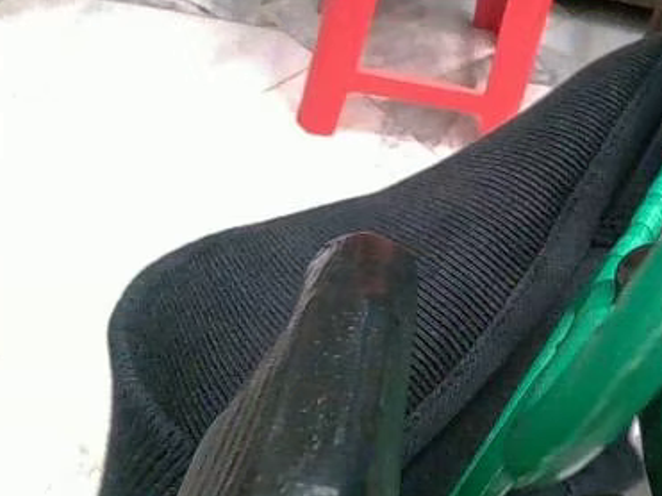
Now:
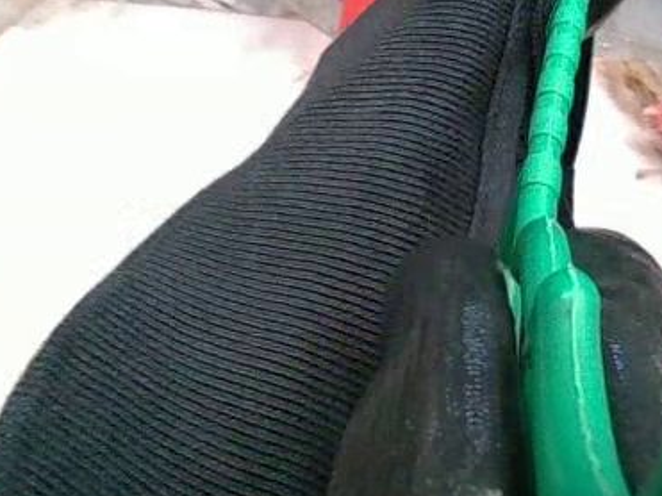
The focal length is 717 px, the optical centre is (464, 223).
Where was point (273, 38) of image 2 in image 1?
[249, 46]
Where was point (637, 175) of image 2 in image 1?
hidden
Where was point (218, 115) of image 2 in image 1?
[188, 118]
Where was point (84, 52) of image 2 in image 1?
[56, 46]
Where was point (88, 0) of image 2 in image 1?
out of view
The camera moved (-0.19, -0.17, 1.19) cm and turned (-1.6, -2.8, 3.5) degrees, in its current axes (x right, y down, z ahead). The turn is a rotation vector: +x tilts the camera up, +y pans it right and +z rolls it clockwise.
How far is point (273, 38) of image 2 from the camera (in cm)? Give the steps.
Same point in image 1: (249, 46)
Lens distortion: small
Corrected for the turn = (249, 46) rotated by (1.6, 2.8, -3.5) degrees = (274, 40)
Parallax in y = 40 - 38 = 2 px, too small to triangulate
Depth by eye ≈ 109.0 cm
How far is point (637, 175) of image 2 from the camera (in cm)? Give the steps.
Same point in image 1: hidden, so can't triangulate
Depth by eye ≈ 110.8 cm
